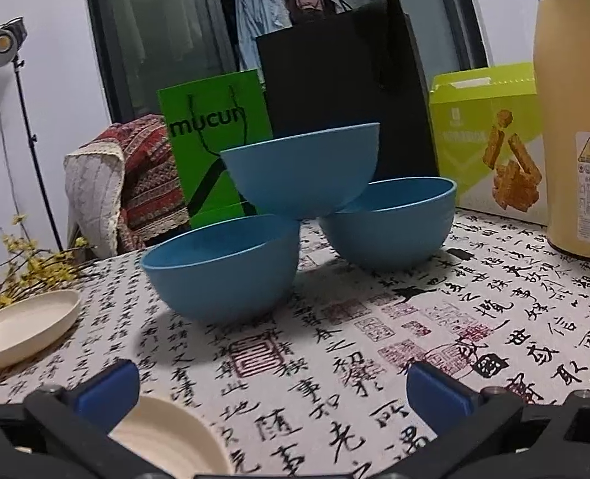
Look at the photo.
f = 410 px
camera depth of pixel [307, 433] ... 0.202m
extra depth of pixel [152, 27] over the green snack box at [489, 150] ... 1.440m
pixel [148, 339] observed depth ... 0.356m
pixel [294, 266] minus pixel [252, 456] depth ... 0.155m
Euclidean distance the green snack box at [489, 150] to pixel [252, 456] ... 0.457m
